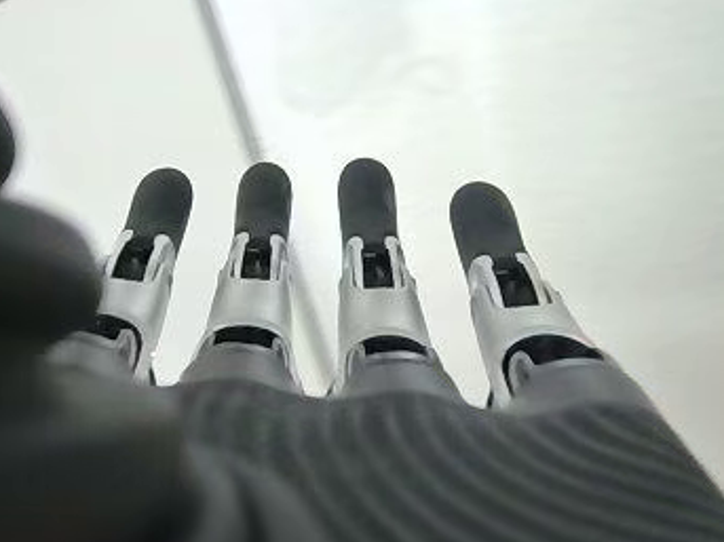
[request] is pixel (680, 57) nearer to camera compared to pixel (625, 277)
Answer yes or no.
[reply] Yes.
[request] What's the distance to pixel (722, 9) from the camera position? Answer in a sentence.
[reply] The distance between the lens and pixel (722, 9) is 0.578 metres.
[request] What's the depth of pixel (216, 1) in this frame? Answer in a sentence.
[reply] Seen from the camera, pixel (216, 1) lies at a depth of 0.566 metres.
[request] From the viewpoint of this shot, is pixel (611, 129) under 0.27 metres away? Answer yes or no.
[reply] No.
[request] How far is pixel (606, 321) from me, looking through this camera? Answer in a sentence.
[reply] The distance between the lens and pixel (606, 321) is 0.794 metres.
